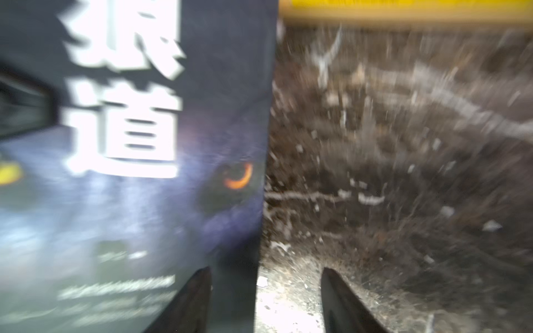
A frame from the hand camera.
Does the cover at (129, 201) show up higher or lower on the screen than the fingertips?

higher

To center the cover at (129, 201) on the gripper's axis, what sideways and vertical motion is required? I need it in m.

0.067 m left, 0.033 m up

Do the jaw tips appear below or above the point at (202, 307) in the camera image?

above

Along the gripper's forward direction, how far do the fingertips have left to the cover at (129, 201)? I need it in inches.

0.7 in

